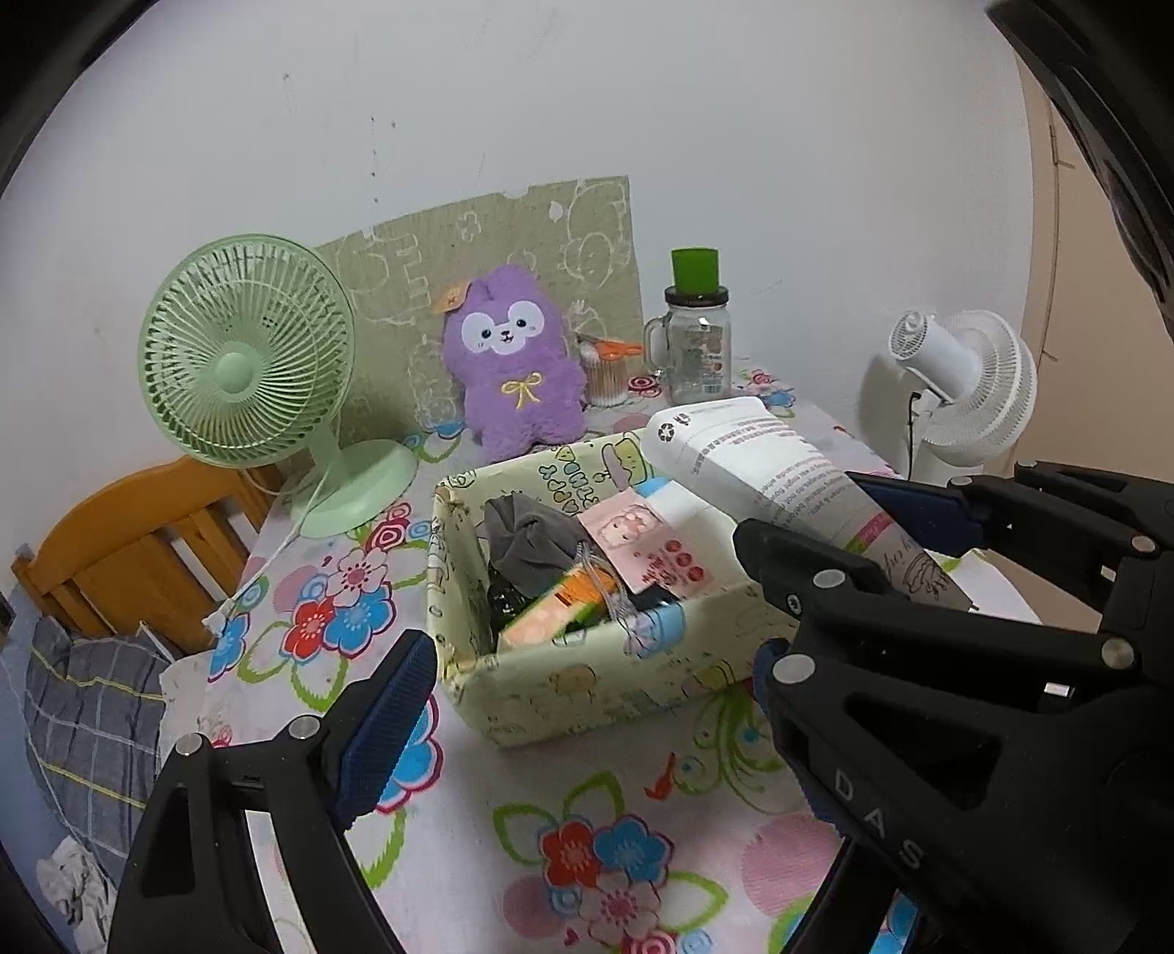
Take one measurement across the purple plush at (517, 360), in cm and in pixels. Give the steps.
Physical span ≈ 12.0 cm
Opposite edges: (461, 382), (564, 343)
Span in pixels = √((564 - 461)² + (382 - 343)²) = 110 px
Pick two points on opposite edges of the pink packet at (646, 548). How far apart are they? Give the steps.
Physical span ≈ 4.0 cm
Opposite edges: (617, 571), (673, 528)
Span in pixels = √((673 - 617)² + (571 - 528)²) = 71 px
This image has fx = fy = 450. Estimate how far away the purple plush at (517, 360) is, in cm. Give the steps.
Distance from the camera = focal length · physical span / span in pixels = 450 · 12.0 / 110 = 49.1 cm
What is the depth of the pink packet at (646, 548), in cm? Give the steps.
Distance from the camera = focal length · physical span / span in pixels = 450 · 4.0 / 71 = 25.4 cm
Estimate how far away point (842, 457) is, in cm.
41.5
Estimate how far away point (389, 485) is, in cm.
46.4
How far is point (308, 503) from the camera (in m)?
0.439
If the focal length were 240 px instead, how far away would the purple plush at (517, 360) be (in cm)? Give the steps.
Distance from the camera = focal length · physical span / span in pixels = 240 · 12.0 / 110 = 26.2 cm
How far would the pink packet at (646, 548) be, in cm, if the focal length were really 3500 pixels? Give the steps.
Distance from the camera = focal length · physical span / span in pixels = 3500 · 4.0 / 71 = 197.2 cm
